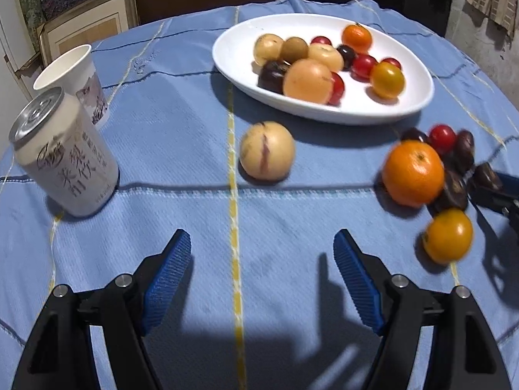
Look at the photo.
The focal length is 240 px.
Question: To slide the paper cup toward the centre of the photo, which side of it should you push on, right or left?
Answer: left

Question: Which side edge of the image does the paper cup manage to be nearer to than the pale round fruit at <268, 146>, left or right?
Answer: left

Question: Which way would a fan aimed from the orange at <414, 173> at the pale round fruit at <268, 146> push the air, left or right as seen by the camera?
Answer: left

